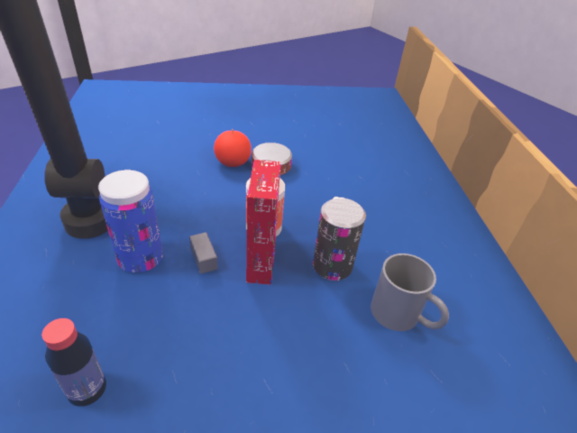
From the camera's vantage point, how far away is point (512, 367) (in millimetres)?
580

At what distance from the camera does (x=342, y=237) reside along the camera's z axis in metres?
0.609

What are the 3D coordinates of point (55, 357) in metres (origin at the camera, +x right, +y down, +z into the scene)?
(-0.243, 0.147, 0.440)

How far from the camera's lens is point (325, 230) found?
2.026ft

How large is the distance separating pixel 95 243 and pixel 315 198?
0.405 meters

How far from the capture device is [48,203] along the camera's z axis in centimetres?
76.7

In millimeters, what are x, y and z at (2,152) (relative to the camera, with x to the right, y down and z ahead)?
(-1451, -327, 2142)

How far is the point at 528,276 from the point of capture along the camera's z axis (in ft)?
2.265

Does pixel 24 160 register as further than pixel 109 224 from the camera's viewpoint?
Yes

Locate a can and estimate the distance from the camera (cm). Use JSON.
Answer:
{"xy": [338, 238], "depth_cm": 61.1}

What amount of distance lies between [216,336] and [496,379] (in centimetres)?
38.1

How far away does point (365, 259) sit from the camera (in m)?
0.717

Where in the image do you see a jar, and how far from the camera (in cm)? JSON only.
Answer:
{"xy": [131, 220], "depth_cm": 58.5}

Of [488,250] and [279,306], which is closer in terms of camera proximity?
[279,306]

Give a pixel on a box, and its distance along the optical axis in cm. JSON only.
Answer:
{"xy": [261, 220], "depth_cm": 57.3}

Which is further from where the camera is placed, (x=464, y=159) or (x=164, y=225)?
(x=464, y=159)

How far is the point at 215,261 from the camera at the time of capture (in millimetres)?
661

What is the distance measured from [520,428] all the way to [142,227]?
556 millimetres

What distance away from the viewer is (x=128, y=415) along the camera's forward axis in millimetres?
497

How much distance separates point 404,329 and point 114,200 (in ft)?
1.454
